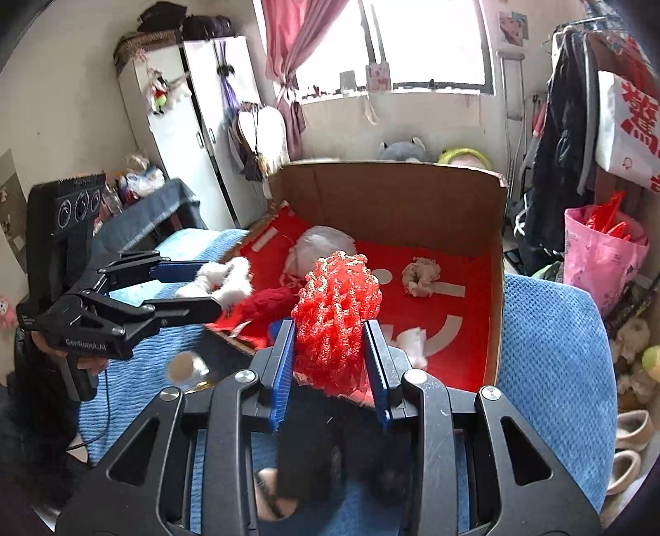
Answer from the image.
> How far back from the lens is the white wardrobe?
approx. 1.40 meters
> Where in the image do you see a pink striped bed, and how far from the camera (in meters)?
not in frame
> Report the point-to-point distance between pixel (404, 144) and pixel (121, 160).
approx. 2.09 meters
